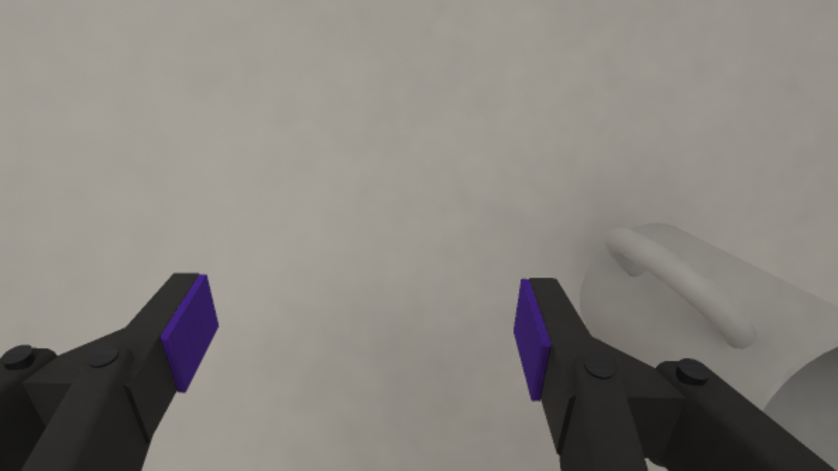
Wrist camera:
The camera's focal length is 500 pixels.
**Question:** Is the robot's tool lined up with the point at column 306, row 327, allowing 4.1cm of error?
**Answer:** Nope

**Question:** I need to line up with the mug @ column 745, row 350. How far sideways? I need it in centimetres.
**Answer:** 12.4cm to the right

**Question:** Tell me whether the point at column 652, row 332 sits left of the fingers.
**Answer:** Nope

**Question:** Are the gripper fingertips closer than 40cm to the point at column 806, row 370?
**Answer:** Yep

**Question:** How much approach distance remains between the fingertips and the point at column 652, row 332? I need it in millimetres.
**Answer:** 67mm

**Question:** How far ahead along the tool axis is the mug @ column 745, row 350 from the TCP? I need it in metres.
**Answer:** 0.039m

